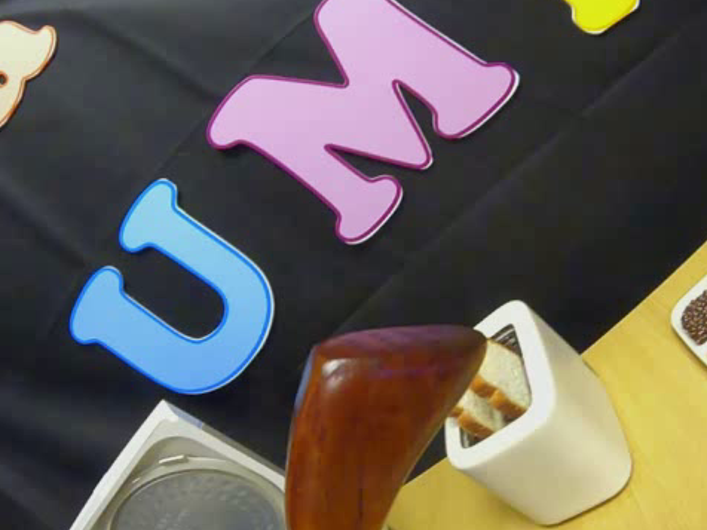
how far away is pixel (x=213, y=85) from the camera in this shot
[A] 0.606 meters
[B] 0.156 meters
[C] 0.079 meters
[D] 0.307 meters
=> [A] 0.606 meters
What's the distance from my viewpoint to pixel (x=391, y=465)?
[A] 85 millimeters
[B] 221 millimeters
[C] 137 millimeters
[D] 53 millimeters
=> [A] 85 millimeters
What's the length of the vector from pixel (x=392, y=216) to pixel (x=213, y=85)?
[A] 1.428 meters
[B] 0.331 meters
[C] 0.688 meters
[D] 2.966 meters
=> [B] 0.331 meters
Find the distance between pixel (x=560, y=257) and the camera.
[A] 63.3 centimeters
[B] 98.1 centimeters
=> [A] 63.3 centimeters
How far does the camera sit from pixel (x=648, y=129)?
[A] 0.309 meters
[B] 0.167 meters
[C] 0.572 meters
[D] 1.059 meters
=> [C] 0.572 meters
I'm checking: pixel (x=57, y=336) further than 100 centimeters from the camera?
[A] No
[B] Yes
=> [A] No
